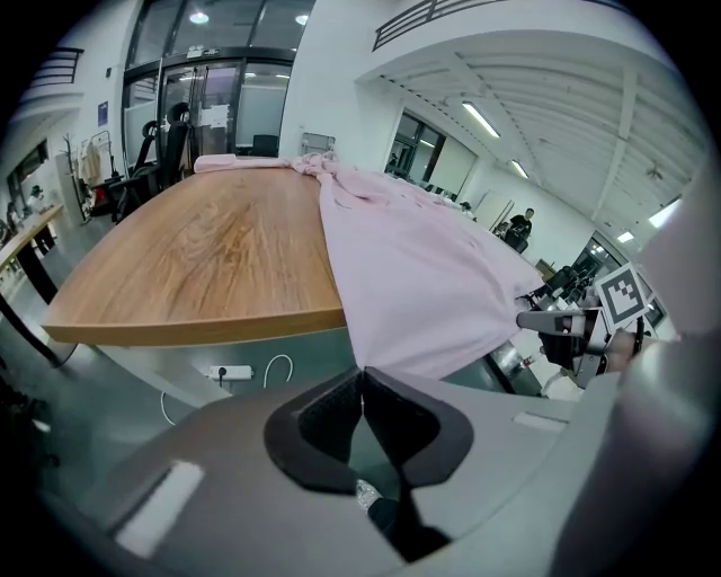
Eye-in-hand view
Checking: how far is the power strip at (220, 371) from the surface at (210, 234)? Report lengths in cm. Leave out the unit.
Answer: 86.3
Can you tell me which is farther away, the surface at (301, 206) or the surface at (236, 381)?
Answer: surface at (236, 381)
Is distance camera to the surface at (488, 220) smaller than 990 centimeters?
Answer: yes
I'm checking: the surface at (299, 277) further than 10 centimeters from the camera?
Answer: yes
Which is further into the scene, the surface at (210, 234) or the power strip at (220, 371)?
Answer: power strip at (220, 371)
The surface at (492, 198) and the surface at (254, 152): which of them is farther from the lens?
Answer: surface at (492, 198)
